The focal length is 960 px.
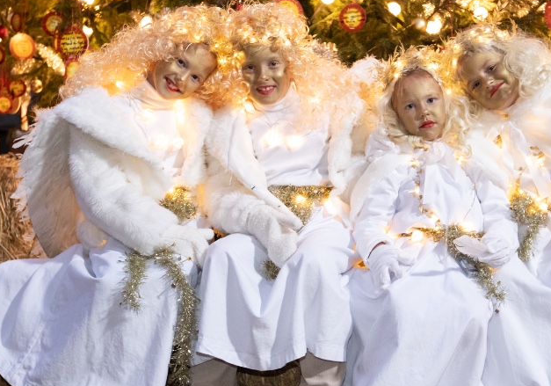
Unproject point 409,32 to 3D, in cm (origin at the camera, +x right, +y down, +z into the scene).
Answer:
(70, -84, 494)

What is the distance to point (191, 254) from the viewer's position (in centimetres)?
364

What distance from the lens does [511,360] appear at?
3425 millimetres

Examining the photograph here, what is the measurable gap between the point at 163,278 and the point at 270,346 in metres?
0.48

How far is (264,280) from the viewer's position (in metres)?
3.61

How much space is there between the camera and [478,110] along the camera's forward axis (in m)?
3.93

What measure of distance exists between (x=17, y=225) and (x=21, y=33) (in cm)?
118

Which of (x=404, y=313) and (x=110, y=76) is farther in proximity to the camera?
(x=110, y=76)

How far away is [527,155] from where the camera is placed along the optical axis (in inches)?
151

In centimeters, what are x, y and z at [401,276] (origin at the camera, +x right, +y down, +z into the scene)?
(45, 30, 344)

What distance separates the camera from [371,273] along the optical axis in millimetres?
3511

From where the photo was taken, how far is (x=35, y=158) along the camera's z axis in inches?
154

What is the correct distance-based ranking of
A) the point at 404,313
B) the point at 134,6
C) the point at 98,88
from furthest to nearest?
the point at 134,6
the point at 98,88
the point at 404,313

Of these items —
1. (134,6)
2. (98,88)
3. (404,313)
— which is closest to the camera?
(404,313)

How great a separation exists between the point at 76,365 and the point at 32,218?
76 cm

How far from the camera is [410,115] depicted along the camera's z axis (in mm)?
3794

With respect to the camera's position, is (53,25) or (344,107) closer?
(344,107)

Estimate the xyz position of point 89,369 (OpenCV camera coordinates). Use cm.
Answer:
(-69, 65, 359)

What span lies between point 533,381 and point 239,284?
43.9 inches

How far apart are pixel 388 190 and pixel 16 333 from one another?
1548 mm

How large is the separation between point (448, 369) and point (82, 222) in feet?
5.30

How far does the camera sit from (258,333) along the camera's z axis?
11.4 ft
